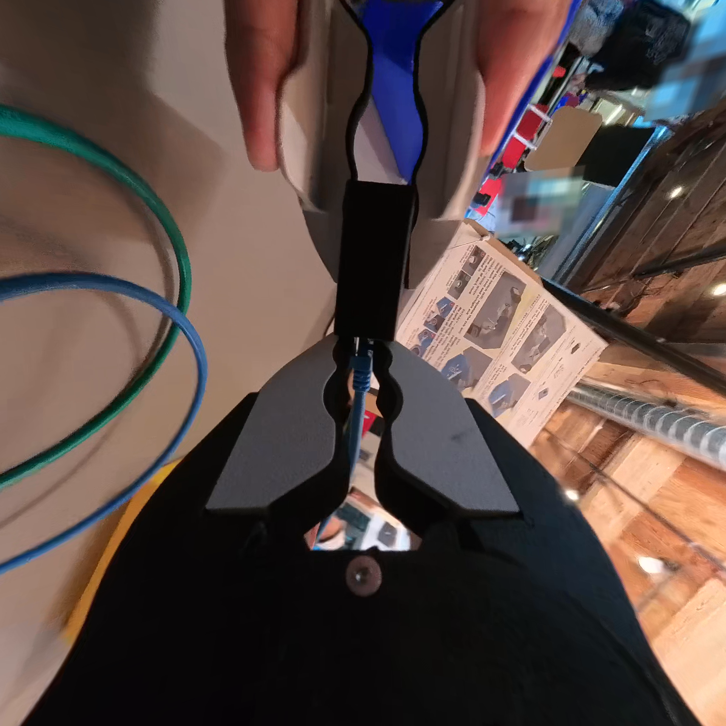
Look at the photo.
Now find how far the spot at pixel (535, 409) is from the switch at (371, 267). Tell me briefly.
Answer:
Somewhere around 64.5 centimeters.
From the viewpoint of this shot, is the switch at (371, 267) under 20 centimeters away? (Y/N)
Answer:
Y
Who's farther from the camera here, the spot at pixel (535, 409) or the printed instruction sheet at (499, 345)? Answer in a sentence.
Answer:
The spot at pixel (535, 409) sits farther back.
